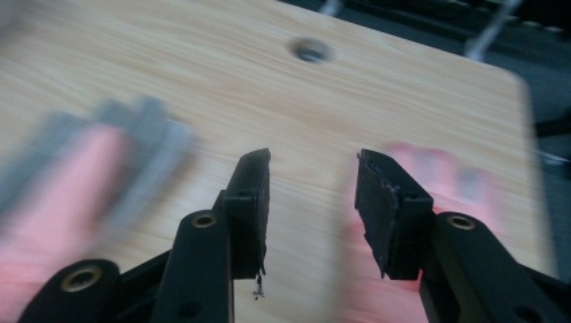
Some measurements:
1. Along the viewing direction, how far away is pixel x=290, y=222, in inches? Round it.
9 inches
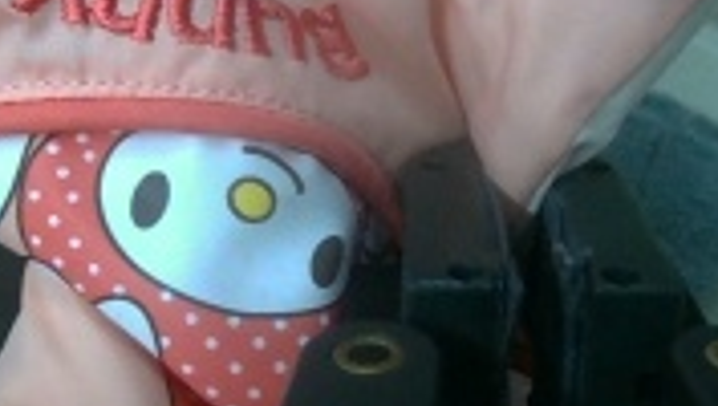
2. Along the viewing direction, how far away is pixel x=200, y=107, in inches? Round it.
3 inches
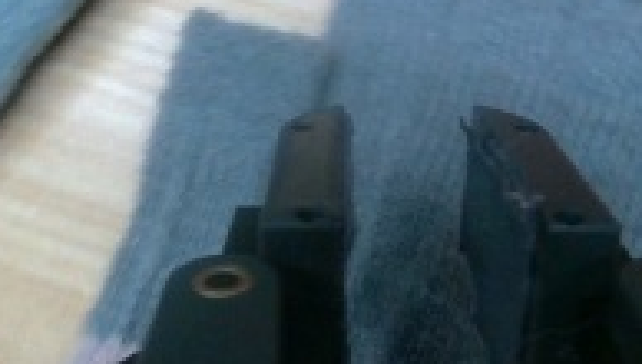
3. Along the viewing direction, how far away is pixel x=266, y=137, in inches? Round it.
5 inches
